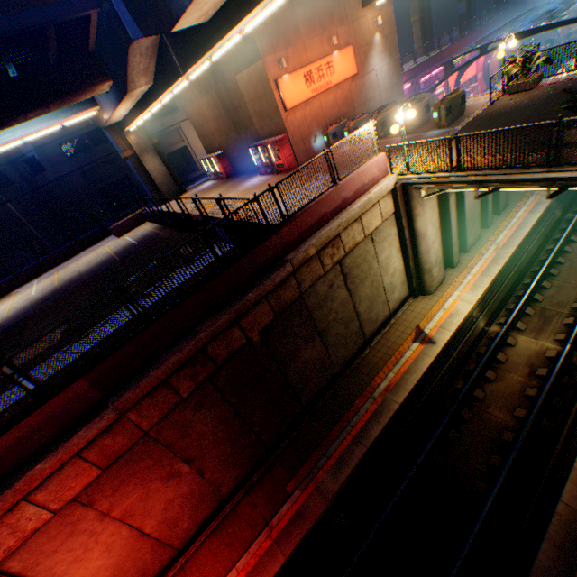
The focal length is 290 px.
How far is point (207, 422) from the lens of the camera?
8883 mm

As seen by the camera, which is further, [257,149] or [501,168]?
[257,149]

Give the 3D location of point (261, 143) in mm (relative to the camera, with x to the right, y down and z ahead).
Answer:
(-1700, -9248, 18438)

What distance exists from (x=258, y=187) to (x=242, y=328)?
12.4 m

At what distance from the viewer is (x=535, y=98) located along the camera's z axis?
12.2 m

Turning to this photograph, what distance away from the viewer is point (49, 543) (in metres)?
6.88

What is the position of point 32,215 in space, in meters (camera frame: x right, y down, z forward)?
(-26.91, -7.64, 30.38)

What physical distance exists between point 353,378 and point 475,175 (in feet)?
28.4

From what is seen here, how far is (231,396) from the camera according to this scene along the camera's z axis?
9.19 metres

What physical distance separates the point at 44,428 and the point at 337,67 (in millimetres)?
22381

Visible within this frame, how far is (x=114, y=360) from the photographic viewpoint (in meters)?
6.96

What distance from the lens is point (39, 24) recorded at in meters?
10.3

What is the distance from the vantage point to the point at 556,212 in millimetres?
17062

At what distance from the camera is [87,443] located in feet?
21.9

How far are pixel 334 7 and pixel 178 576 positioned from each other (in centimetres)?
2788

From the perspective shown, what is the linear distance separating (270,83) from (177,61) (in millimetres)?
5653

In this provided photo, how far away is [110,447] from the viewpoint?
7199mm

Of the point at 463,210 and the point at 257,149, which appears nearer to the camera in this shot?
the point at 463,210

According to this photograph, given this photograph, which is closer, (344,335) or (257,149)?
(344,335)

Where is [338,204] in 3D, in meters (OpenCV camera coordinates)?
(1.78, -3.00, 10.27)

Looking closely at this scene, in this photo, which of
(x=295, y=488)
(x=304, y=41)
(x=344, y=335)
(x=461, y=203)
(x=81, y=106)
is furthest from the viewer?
(x=81, y=106)

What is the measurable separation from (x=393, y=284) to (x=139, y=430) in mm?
11295

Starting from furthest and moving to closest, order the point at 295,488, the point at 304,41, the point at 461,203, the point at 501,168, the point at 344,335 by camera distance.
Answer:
the point at 304,41 > the point at 461,203 > the point at 344,335 > the point at 295,488 > the point at 501,168
